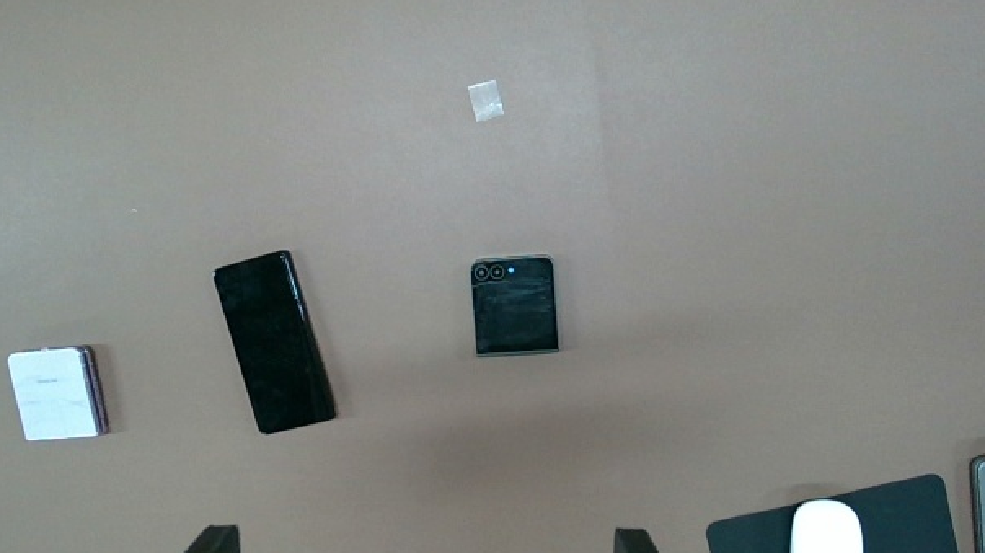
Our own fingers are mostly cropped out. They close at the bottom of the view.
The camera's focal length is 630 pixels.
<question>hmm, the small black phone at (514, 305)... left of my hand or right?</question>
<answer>right</answer>
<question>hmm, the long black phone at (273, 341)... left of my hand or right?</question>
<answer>left</answer>
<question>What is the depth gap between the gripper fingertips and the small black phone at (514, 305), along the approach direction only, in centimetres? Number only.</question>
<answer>38.5</answer>
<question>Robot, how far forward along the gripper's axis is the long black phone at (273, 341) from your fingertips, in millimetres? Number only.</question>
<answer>403</answer>
